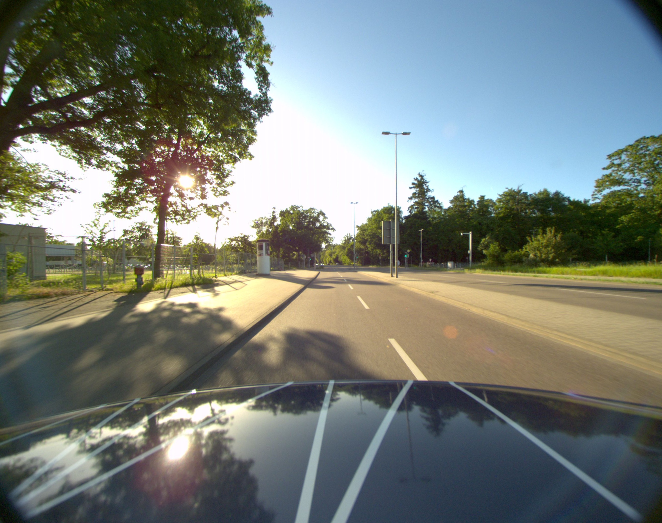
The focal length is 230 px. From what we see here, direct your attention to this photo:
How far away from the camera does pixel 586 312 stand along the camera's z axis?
279 inches

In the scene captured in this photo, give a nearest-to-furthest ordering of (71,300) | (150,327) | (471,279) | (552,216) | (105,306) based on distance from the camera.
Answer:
(150,327) → (105,306) → (71,300) → (471,279) → (552,216)

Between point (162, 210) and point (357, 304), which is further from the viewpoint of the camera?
point (162, 210)

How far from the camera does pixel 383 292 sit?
13355mm

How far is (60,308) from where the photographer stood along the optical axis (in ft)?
25.0

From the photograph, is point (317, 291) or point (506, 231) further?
point (506, 231)

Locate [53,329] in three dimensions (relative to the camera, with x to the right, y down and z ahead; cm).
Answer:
(-652, 152, 543)

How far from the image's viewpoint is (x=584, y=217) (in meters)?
64.7

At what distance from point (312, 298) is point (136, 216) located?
17513 millimetres

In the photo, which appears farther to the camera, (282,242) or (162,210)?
(282,242)

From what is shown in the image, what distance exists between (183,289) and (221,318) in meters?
8.17

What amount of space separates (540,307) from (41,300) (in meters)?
17.5

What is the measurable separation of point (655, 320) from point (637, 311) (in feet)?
4.78

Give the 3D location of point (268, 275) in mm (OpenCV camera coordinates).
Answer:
(-7219, 1294, 26304)

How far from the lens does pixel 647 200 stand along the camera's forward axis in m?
44.0

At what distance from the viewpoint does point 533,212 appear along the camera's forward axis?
64.9m

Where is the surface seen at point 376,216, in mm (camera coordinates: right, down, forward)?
(13877, -14778, 72911)

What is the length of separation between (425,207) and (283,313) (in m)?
66.3

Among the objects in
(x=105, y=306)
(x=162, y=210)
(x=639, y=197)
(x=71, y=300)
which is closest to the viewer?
(x=105, y=306)

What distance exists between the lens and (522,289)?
12773mm

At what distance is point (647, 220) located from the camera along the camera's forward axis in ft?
140

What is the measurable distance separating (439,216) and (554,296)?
59.0m

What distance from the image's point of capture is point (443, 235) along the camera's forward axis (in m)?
58.2
